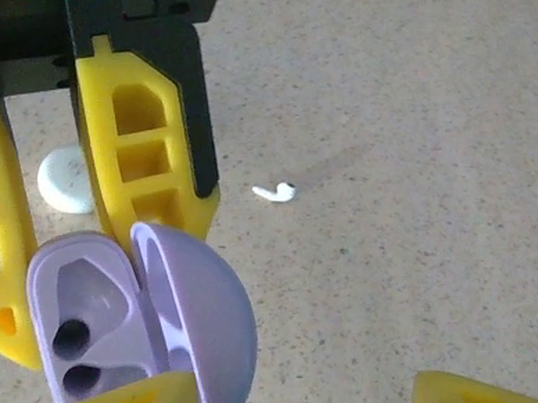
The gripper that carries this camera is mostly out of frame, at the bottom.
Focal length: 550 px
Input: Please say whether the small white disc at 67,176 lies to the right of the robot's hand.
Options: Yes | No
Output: No
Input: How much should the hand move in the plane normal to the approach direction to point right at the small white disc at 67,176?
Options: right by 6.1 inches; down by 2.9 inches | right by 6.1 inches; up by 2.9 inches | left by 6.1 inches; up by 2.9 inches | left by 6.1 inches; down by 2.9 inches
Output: left by 6.1 inches; down by 2.9 inches
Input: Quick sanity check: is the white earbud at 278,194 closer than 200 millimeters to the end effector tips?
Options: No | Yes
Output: No
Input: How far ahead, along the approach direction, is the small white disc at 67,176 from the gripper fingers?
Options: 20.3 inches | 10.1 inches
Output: 10.1 inches
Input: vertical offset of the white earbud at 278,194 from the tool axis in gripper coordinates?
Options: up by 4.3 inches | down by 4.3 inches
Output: down by 4.3 inches
